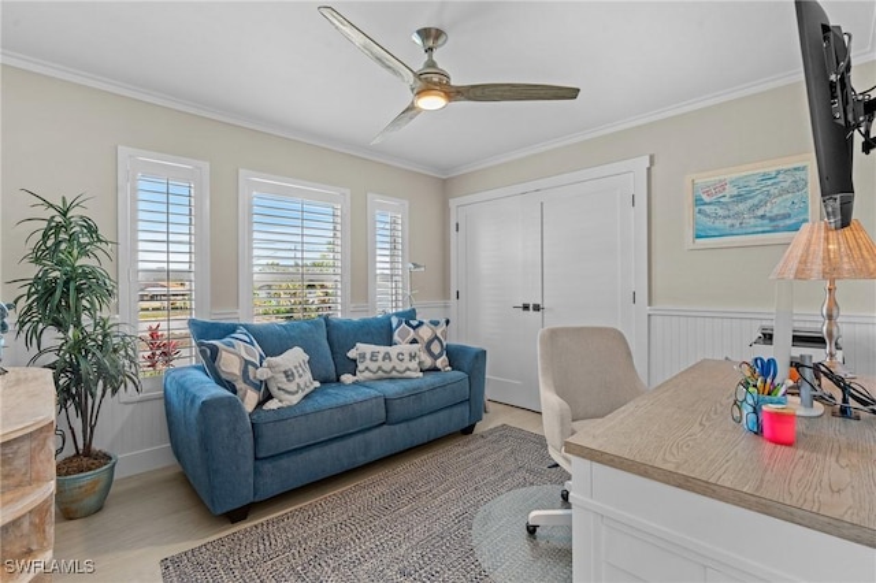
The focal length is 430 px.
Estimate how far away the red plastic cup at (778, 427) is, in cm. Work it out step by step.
Opposite edges: (778, 405), (778, 444)
Real size ≈ 9.8 cm
Size in pixels = 444 - 405 = 39 px
Distance from the camera = focal length · real size / size in pixels = 430 · 9.8 / 39 = 108.1 cm
